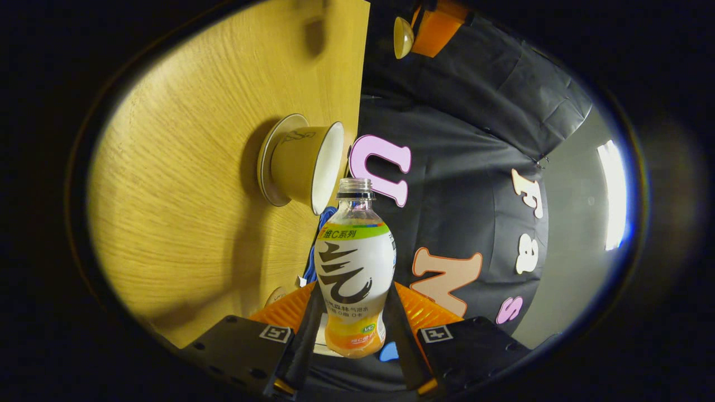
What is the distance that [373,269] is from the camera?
0.104 metres

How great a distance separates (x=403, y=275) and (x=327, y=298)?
574 mm

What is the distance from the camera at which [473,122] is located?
2.133 ft

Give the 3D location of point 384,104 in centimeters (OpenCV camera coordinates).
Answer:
(11.7, -50.9, 67.7)

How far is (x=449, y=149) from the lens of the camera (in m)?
0.736

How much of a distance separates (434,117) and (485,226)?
0.622 m

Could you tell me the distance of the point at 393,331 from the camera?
8.2 centimetres

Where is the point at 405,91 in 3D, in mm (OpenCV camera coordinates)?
(214, -582, 636)

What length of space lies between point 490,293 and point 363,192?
3.026ft

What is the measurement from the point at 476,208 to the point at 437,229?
245 millimetres

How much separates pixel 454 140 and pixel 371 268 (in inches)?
35.41

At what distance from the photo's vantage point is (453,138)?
0.744m

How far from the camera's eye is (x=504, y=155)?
746 mm

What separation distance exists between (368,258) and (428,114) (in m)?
0.827

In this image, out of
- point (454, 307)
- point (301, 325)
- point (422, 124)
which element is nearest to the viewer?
point (301, 325)

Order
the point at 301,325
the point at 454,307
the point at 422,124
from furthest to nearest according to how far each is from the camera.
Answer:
the point at 422,124 → the point at 454,307 → the point at 301,325

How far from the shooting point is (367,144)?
708 mm

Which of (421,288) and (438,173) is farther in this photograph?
(438,173)

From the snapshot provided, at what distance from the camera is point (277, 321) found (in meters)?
0.073

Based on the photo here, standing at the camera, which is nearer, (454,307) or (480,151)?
(454,307)

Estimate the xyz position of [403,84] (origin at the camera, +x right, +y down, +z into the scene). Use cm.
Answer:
(20.5, -62.4, 61.6)

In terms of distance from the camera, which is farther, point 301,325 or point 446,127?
point 446,127

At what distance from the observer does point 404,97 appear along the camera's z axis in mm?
654
